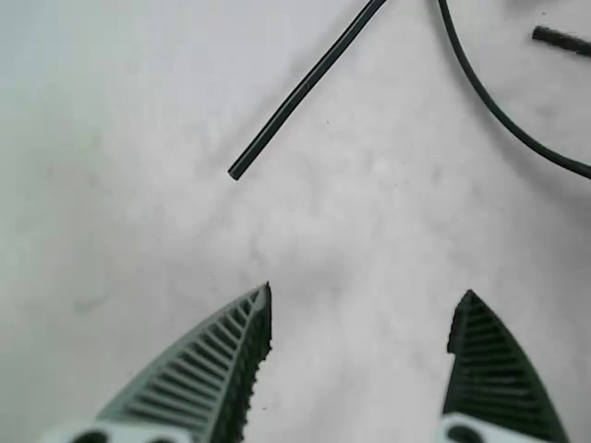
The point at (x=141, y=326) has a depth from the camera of 16.1 centimetres.
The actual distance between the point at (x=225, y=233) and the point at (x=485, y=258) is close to 9.6 centimetres.
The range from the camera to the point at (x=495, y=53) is 15.8 centimetres.
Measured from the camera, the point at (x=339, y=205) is 15.8 centimetres away.
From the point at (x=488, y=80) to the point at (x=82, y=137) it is 15.9 centimetres.
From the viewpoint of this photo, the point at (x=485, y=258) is 15.2 centimetres away.
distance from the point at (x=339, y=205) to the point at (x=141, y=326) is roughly 8.8 centimetres
